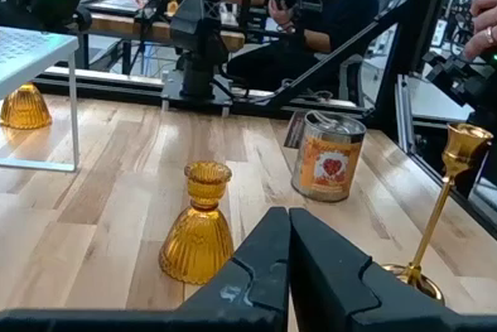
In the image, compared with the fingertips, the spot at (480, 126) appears higher.
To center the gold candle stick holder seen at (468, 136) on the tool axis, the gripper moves 15.0 cm right and 2.9 cm down.
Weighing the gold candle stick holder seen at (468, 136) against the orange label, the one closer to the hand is the gold candle stick holder.
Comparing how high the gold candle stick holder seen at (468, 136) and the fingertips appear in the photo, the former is higher.
